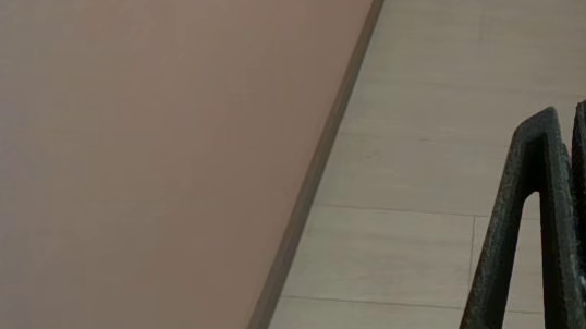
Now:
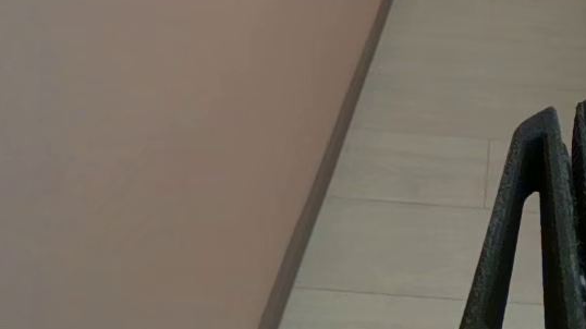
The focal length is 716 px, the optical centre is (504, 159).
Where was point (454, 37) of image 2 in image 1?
[437, 86]
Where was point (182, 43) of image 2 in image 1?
[33, 197]
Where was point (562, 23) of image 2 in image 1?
[557, 66]
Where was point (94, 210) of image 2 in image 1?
out of view
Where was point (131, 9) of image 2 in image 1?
out of view
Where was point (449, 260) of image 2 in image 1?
out of view
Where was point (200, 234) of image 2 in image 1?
out of view
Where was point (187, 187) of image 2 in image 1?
out of view
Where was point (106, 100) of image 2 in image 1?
out of view
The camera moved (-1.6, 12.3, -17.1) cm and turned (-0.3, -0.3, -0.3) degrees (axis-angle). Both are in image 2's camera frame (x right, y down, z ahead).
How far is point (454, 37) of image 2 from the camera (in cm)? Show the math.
Match in image 1: (437, 86)
Lens distortion: small
Corrected for the turn = (437, 86) rotated by (0.3, 0.3, 0.3) degrees = (441, 82)
Shift in y = 82 - 37 = 45 px
Pixels from centre = 82 - 159 = -77 px
Depth = (focal length × move down - pixels from centre × move ahead) / shift = (716 × 12.3 - (-77) × (-17.1)) / 45 = (8806.8 - 1316.7) / 45 = 7490.1 / 45 = 166.4 cm
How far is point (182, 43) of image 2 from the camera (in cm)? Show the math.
Match in image 1: (33, 197)
Lens distortion: small
Corrected for the turn = (33, 197) rotated by (0.3, 0.3, 0.3) degrees = (38, 191)
Shift in y = 191 - 43 = 148 px
Pixels from centre = 191 - 159 = 32 px
Depth = (focal length × move down - pixels from centre × move ahead) / shift = (716 × 12.3 - 32 × (-17.1)) / 148 = (8806.8 - (-547.2)) / 148 = 9354 / 148 = 63.2 cm
